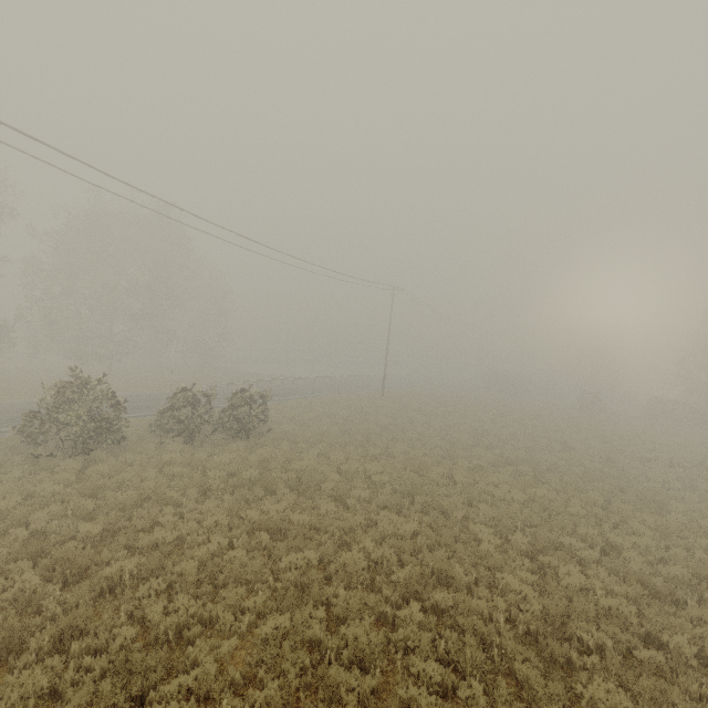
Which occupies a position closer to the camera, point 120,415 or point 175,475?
point 175,475

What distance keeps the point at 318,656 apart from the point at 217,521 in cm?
489

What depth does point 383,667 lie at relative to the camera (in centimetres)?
579

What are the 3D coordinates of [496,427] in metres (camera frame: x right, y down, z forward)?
(10.54, 5.46, 26.25)

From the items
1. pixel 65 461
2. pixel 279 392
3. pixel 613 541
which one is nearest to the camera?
pixel 613 541

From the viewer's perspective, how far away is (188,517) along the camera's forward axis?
33.3 ft

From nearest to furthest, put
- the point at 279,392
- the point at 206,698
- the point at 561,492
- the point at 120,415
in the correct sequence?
the point at 206,698 < the point at 561,492 < the point at 120,415 < the point at 279,392

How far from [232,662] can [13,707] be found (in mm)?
2904

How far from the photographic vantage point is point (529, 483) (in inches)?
557

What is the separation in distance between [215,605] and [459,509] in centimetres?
800

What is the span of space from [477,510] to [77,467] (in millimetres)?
14115

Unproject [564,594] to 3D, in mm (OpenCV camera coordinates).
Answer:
(4690, 5355, 7879)

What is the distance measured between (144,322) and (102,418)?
2570 centimetres

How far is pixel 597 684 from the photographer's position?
6008 mm

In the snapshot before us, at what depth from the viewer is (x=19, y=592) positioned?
6711 millimetres

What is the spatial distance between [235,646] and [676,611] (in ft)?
32.6

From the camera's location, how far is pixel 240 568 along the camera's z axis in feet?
26.5

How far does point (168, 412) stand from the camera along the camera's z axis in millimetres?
16938

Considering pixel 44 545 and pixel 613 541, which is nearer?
pixel 44 545

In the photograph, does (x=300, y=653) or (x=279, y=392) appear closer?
(x=300, y=653)

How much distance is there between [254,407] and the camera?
18.9 m
